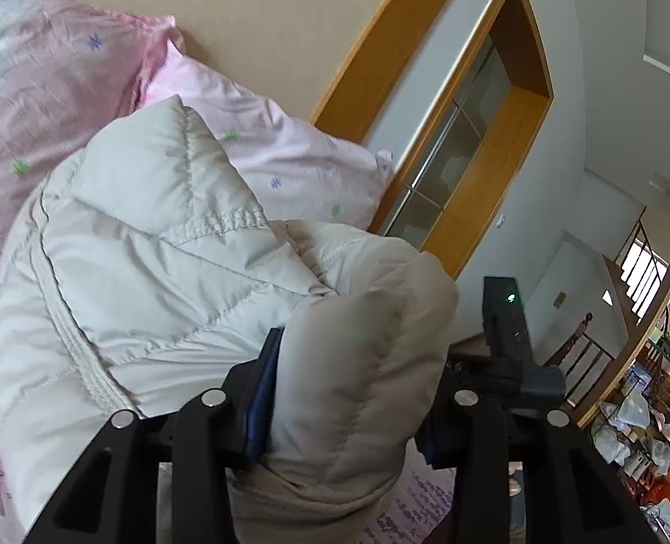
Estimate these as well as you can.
From where the picture was taken, the spot at pixel [482, 176] is about 66 in away.
From where the picture was taken, the spot at pixel [320, 517] is about 3 in away.
From where the picture was taken, the spot at pixel [593, 365] is about 124 in away.
From where the picture was taken, the spot at pixel [135, 299] is about 5 in away.
From where the picture was taken, the spot at pixel [598, 128] is about 88 in away.
From where the picture was taken, the spot at pixel [311, 102] is about 25 in away.
The scene depth at the spot at pixel [112, 121] is 14 in.
